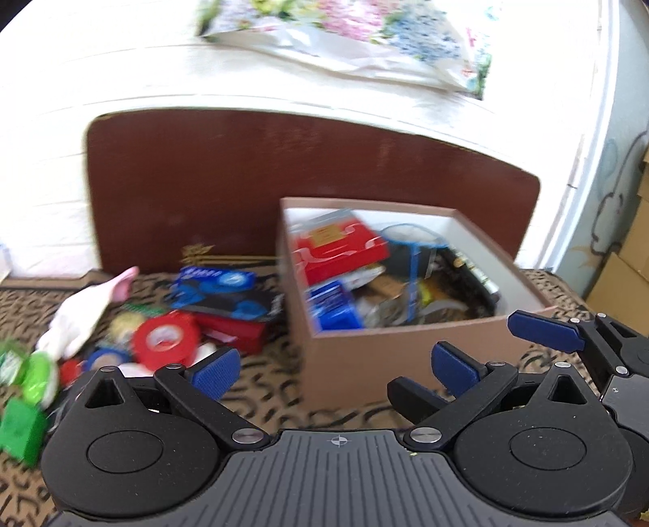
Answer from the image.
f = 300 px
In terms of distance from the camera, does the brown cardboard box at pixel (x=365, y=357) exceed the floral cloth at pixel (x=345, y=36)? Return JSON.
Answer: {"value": false}
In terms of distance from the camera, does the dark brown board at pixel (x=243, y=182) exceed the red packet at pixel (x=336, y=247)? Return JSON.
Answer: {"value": true}
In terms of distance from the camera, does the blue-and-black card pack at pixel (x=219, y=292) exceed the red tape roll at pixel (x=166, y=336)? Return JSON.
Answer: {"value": true}
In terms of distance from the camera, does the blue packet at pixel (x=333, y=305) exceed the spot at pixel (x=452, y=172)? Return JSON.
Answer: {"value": false}
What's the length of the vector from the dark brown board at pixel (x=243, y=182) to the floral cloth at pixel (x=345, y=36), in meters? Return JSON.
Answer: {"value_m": 0.255}
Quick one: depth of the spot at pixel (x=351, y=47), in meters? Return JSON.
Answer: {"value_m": 0.327}
